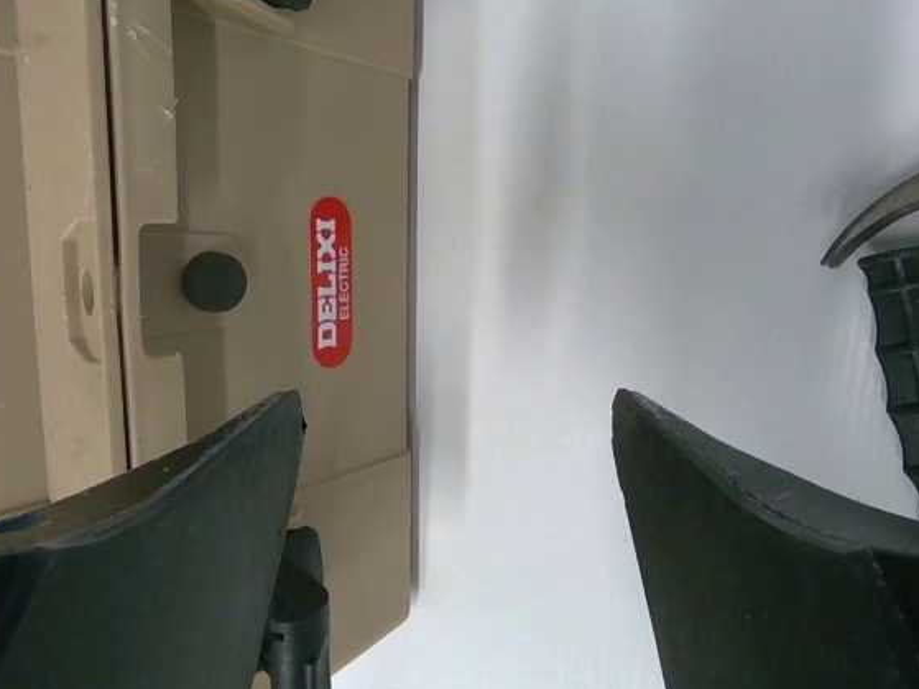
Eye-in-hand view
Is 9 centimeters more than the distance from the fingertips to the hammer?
No
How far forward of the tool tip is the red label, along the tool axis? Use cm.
Around 12.0 centimeters
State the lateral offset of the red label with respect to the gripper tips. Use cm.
5.7 centimeters left
